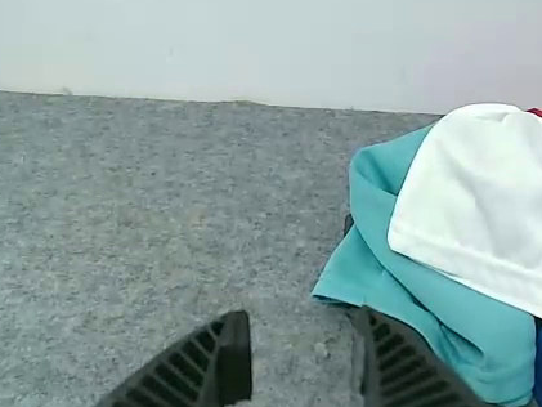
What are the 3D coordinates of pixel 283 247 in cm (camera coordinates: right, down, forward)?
(0.9, 3.3, 42.5)

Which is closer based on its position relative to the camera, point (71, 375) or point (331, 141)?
point (71, 375)

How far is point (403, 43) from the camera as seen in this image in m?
0.556

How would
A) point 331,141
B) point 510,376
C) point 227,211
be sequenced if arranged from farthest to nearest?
point 331,141, point 227,211, point 510,376

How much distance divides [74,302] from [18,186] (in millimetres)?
150

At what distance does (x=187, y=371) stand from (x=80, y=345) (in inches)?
10.84

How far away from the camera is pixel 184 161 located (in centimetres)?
51.4

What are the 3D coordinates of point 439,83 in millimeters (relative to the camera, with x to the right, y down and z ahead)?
(167, -119, 577)

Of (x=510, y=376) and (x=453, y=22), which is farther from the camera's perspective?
(x=453, y=22)

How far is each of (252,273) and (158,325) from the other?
7.4 cm

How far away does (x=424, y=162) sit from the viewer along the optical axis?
1.319 ft

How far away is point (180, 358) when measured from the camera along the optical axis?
112 mm

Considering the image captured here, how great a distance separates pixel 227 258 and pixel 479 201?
17.7 cm

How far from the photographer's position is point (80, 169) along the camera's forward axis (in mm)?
506

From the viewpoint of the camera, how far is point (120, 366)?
342 millimetres

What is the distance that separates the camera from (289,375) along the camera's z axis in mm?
335

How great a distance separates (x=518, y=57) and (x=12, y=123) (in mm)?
484

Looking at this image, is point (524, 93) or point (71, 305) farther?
point (524, 93)

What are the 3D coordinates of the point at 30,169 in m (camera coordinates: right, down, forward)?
(-0.205, -0.029, 0.507)

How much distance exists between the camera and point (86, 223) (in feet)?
1.477

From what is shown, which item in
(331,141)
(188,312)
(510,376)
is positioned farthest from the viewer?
(331,141)

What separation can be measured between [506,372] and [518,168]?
0.123 meters

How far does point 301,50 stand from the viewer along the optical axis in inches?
22.42
